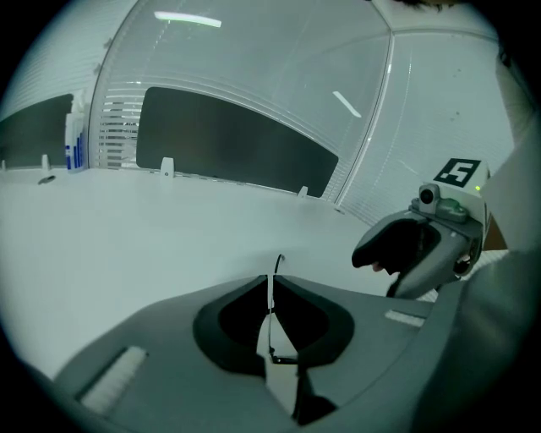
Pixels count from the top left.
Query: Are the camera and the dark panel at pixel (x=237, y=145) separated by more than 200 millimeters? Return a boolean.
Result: True
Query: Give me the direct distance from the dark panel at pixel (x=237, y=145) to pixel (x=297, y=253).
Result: 361 millimeters.
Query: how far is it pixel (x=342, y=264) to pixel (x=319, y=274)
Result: 84 millimeters.
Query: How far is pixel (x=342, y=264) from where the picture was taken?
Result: 237 millimeters.
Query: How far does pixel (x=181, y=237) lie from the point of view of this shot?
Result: 164 millimeters.
